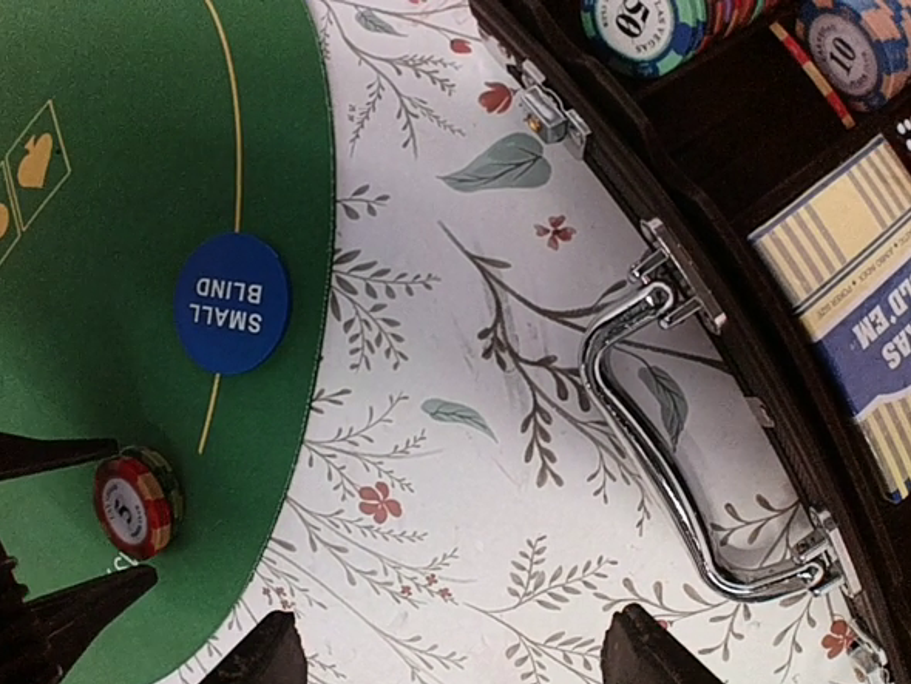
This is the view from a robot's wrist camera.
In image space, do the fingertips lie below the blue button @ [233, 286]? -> Yes.
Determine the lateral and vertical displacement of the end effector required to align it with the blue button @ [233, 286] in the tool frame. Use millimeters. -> The gripper should go 73 millimeters to the left and 41 millimeters up.
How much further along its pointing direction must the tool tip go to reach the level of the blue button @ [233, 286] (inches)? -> 4 inches forward.
